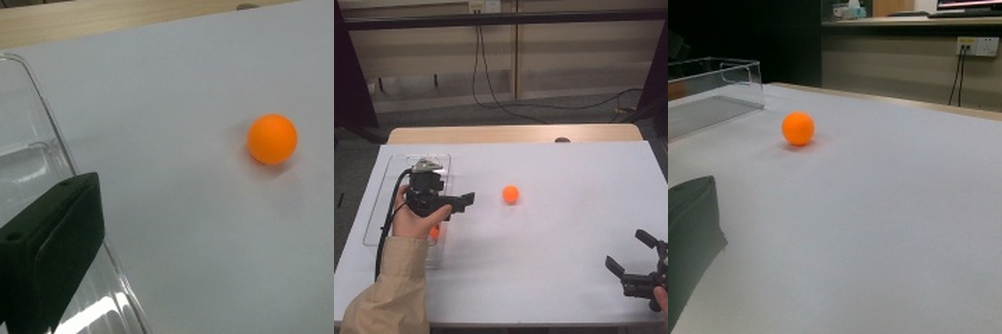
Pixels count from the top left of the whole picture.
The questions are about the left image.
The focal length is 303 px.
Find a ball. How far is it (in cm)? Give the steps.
Position in the image: (271, 140)
Endpoints: (259, 163), (283, 115)
Apparent span = √((283 - 259)² + (163 - 115)²) = 54 px
Real span ≈ 4.2 cm
Distance = focal length · real span / apparent span = 303 · 4.2 / 54 = 23.6 cm
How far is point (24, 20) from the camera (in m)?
0.329
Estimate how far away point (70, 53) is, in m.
0.287
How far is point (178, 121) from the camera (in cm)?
26.5
